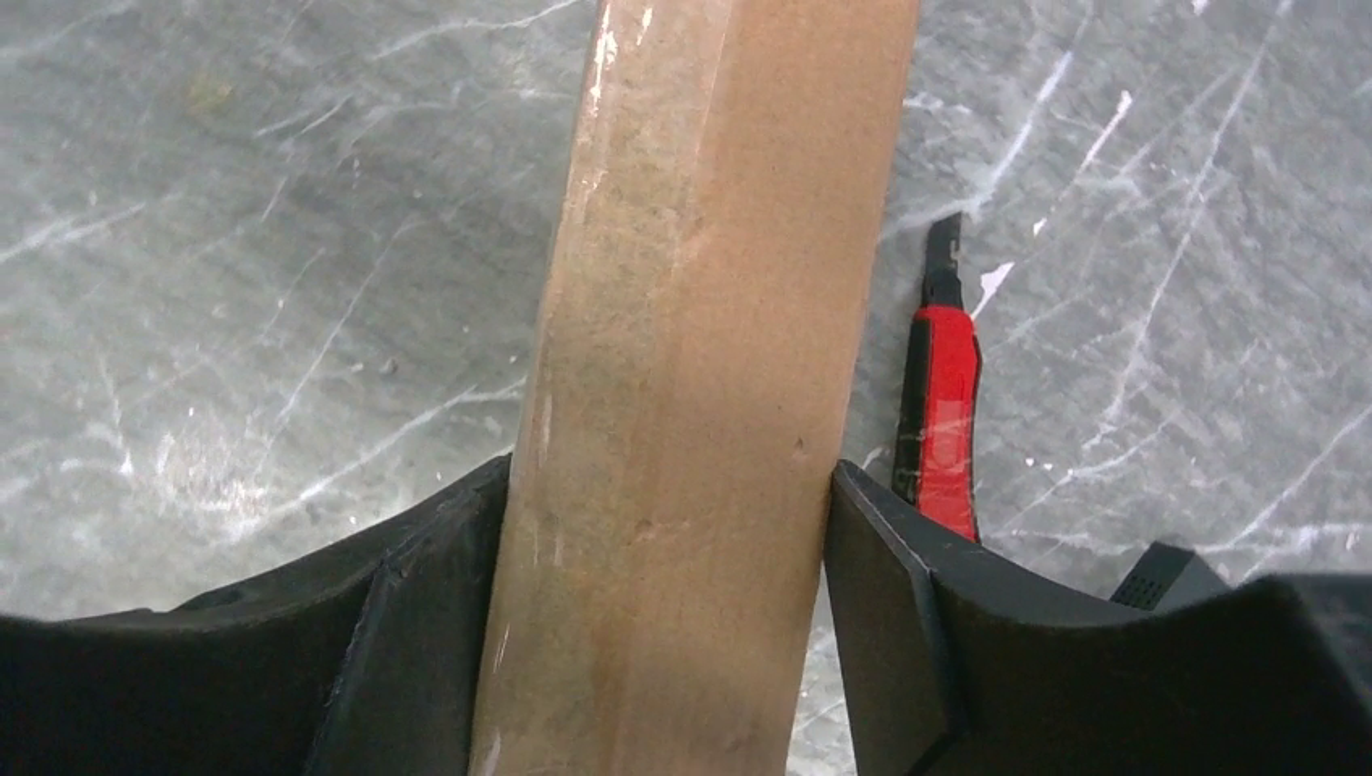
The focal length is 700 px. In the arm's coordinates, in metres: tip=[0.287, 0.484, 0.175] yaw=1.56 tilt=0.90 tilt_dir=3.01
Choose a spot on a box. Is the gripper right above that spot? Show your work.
Box: at (694, 324)
Going straight down, the gripper lands at: (671, 472)
Error right in the picture ≈ 0.000 m
Error up in the picture ≈ 0.028 m
Picture right, in the arm's axes = (cos(yaw), sin(yaw)) = (cos(1.56), sin(1.56)) = (0.011, 1.000)
Picture up, in the arm's axes = (-sin(yaw), cos(yaw)) = (-1.000, 0.011)
Move = error right · picture right + error up · picture up = 0.000 · (0.011, 1.000) + 0.028 · (-1.000, 0.011) = (-0.028, 0.000) m
New position = tip + move = (0.287, 0.484) + (-0.028, 0.000) = (0.259, 0.484) m
Distance to move = √((-0.028)² + 0.000²) = 0.028 m
Lined up (within 0.02 m)? 0.028 ≥ 0.02, so no
